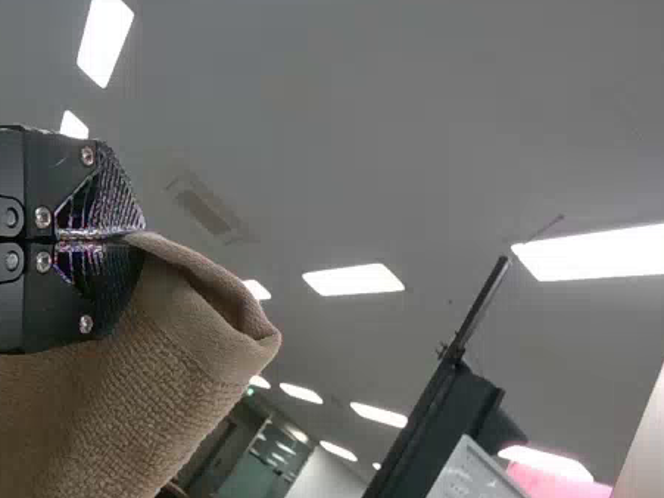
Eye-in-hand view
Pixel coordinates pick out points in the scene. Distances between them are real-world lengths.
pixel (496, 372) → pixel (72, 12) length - 3.80 m.
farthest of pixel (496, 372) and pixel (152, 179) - Pixel (152, 179).
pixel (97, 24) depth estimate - 3.67 m.
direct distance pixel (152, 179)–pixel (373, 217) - 2.68 m.
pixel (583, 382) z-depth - 3.52 m.
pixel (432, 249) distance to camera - 3.41 m.
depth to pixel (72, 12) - 3.76 m.
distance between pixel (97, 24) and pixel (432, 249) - 2.55 m.
